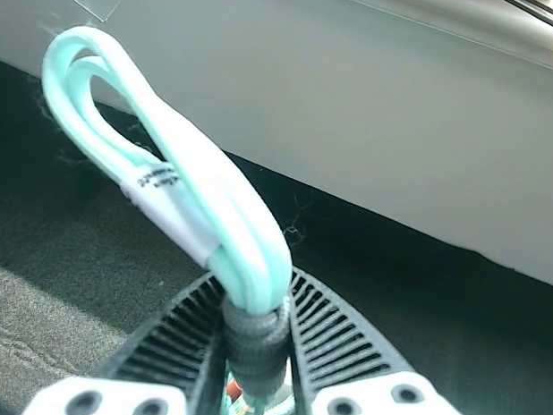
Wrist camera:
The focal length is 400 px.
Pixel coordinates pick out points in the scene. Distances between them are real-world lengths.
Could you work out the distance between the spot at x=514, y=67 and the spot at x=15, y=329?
48cm
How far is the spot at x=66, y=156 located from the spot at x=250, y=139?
24cm
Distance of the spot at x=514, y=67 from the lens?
30cm
